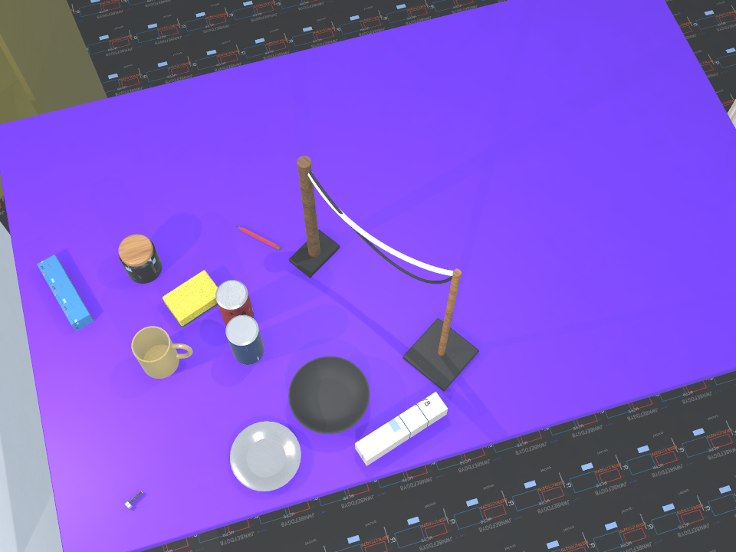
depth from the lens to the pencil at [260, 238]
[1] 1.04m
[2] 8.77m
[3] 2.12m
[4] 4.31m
3
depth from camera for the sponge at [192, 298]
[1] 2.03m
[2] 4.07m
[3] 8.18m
1
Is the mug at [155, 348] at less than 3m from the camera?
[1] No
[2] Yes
2
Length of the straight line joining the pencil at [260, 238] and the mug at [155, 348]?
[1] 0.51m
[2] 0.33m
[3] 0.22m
2
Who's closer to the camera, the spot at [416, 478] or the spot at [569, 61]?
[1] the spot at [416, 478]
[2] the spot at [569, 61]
2
